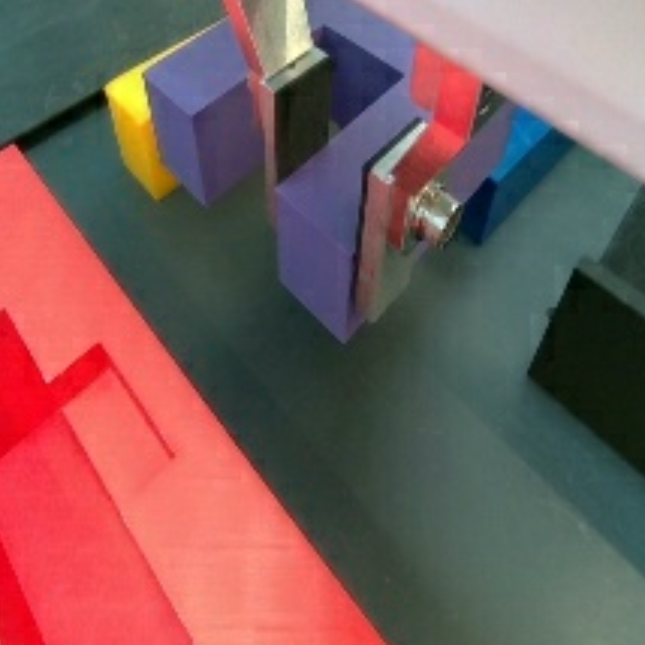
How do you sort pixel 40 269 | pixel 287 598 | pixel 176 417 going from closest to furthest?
pixel 287 598 < pixel 176 417 < pixel 40 269

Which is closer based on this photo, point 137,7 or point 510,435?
point 510,435

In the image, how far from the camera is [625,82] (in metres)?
0.059

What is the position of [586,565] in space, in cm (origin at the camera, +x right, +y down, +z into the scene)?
(9.1, 6.3, 16.4)

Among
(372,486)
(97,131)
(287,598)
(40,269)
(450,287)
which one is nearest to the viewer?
(287,598)

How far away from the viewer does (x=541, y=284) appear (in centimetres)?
22.8

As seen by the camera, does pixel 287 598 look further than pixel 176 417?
No

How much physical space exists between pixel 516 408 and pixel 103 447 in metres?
0.155

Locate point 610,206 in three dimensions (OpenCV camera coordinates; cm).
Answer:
(15.4, -4.6, 25.8)

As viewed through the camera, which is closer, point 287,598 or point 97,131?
point 287,598

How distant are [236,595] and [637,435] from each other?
0.502 ft

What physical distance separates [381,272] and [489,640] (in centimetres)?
9.8

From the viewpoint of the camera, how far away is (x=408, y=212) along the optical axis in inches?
4.48

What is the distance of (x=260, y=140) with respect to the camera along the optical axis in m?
0.194

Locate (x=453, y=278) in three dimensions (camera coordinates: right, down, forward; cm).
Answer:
(6.3, -1.6, 22.9)

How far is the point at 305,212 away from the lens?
0.138 metres

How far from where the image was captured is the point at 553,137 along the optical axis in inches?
9.84

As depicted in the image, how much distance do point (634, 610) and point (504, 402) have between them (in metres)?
0.067

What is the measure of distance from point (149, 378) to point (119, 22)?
24.3cm

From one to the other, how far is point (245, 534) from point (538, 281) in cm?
17.7

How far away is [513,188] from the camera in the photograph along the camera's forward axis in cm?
23.9

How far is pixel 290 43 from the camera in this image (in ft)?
0.433

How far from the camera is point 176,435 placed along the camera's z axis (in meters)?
0.124
